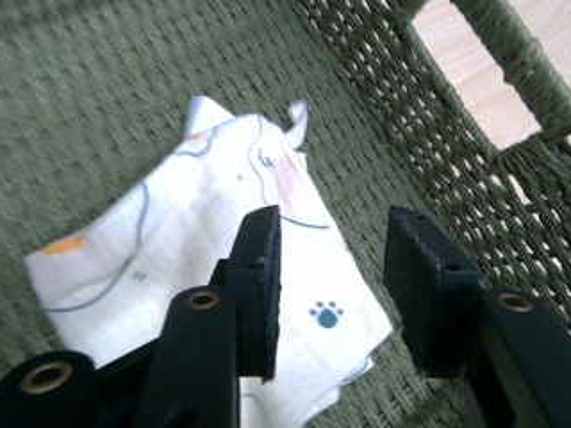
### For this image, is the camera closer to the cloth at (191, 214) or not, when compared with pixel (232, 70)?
Yep.

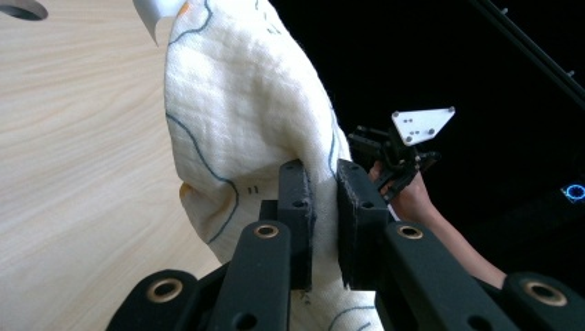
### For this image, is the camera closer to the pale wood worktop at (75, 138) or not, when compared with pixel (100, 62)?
Yep.

